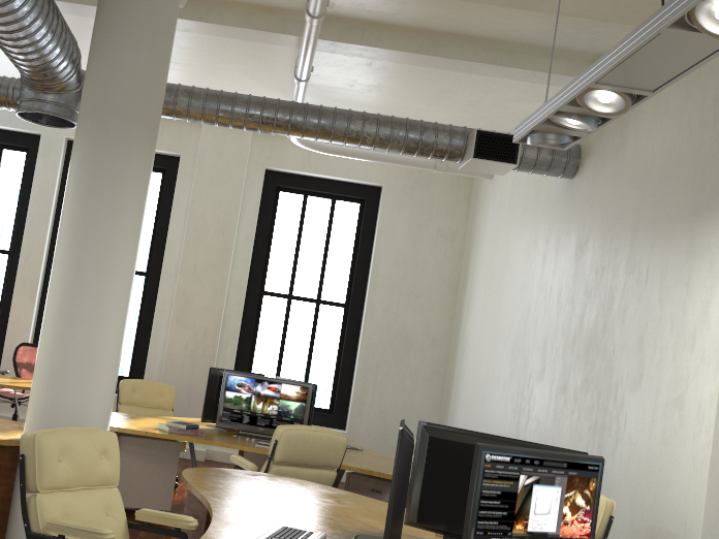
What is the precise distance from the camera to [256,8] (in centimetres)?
795

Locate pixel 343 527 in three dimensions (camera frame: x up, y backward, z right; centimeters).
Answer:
(-123, -439, -8)

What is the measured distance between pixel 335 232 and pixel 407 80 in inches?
433

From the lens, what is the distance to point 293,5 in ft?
25.6

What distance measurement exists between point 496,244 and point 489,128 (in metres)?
1.33

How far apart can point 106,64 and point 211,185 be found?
21.0 ft

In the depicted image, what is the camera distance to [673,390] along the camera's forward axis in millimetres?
5984

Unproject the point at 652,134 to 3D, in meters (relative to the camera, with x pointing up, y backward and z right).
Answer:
(0.96, -6.97, 2.06)

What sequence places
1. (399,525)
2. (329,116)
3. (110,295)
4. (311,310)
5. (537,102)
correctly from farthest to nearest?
(311,310), (537,102), (329,116), (110,295), (399,525)

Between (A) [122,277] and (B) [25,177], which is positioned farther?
(B) [25,177]

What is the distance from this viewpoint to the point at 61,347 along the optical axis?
5.30 metres

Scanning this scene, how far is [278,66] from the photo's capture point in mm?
9484

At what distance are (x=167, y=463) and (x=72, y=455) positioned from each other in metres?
3.58

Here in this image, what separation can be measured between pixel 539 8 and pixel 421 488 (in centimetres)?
368

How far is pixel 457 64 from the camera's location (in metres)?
8.37

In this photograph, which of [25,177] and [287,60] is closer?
[287,60]

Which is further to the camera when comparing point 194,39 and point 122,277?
point 194,39

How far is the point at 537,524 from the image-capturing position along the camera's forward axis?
3784 millimetres

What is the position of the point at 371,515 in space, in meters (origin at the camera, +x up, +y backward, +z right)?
(-1.30, -4.89, 0.06)

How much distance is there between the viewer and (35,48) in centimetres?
624

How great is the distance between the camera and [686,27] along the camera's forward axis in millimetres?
3528

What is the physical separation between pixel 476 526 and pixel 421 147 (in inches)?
204

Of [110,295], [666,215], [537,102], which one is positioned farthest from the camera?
[537,102]
